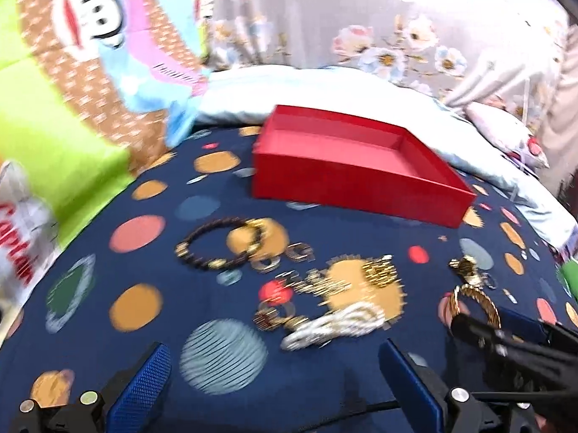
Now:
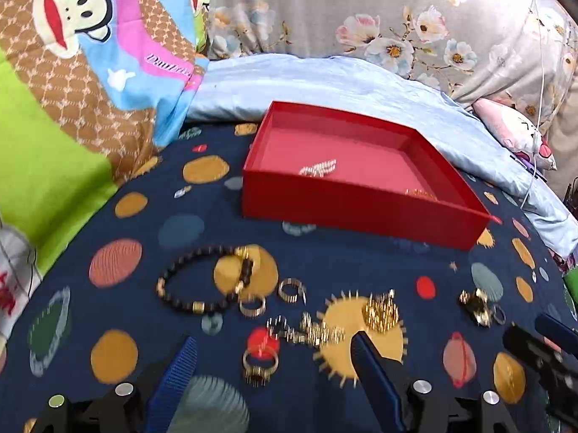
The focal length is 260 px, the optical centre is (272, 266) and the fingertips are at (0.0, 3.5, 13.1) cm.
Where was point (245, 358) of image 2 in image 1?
[260, 304]
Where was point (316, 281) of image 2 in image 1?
[322, 245]
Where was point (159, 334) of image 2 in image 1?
[180, 286]
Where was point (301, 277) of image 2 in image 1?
[308, 242]
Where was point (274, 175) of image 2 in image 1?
[282, 156]
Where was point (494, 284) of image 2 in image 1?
[483, 256]
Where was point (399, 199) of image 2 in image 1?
[391, 179]
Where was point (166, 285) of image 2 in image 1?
[188, 247]
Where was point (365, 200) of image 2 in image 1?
[361, 180]
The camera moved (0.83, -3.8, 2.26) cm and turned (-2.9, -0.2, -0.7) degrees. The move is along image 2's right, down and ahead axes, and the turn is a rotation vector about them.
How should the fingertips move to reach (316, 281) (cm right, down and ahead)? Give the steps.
Same point in image 1: (322, 245)
Lens distortion: small
Corrected for the turn = (322, 245) rotated by (2.9, 0.2, 0.7) degrees = (324, 232)
Shift in y = 232 - 281 = -49 px
Pixels from centre = 232 - 266 = -34 px
Depth = (focal length × move down - pixels from centre × move ahead) / shift = (260 × (-3.8) - (-34) × 2.26) / (-49) = (-988 - (-76.84)) / (-49) = -911.16 / (-49) = 18.6 cm
Right of the camera = (x - centre x) × depth / focal length = (316 - 272) × 18.6 / 260 = 3.1 cm
Down from the camera = (y - centre y) × depth / focal length = (281 - 266) × 18.6 / 260 = 1.1 cm
From the fingertips = (right, down, depth) - fingertips = (3.1, 1.1, 18.6) - (0.0, 3.5, 13.1) = (3.1, -2.4, 5.5) cm
If I closed now, would that point be between the fingertips? no
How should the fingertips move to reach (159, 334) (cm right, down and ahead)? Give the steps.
Same point in image 1: (180, 286)
Lens distortion: too large to triangulate
Estimated depth ≈ 14.7 cm
Right of the camera ≈ -7.0 cm
Down from the camera ≈ 4.2 cm
From the fingertips = (right, down, depth) - fingertips = (-7.0, 4.2, 14.7) - (0.0, 3.5, 13.1) = (-7.0, 0.7, 1.6) cm
If I closed now, would that point be between the fingertips? no
